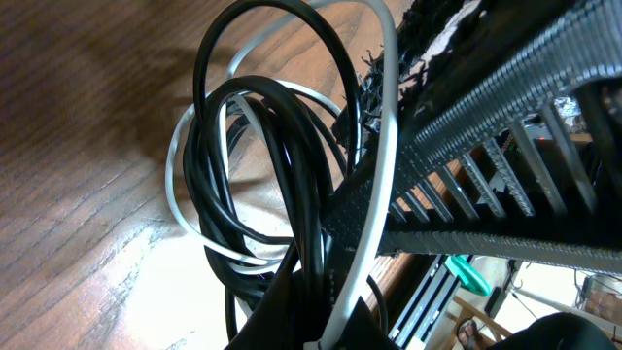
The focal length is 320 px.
Can you tell me whether point 28,233 or point 268,119 is closer to the camera? Use a full sentence.
In the comparison between point 28,233 and point 268,119, the closer to the camera is point 268,119.
So how much further back is point 170,242 than point 305,124, then? Use a full sentence.
The depth gap between point 305,124 and the farther point 170,242 is 84 mm.
Give me the range from the camera to point 139,68. Use a full sentence.
In camera coordinates, point 139,68 has a depth of 164 mm.
how far away is point 434,274 from the camera in this shot
Use a full sentence.
Point 434,274 has a depth from the camera of 299 mm.
Check whether the distance from the camera to point 19,134 is below 60 mm. Return a boolean.
False
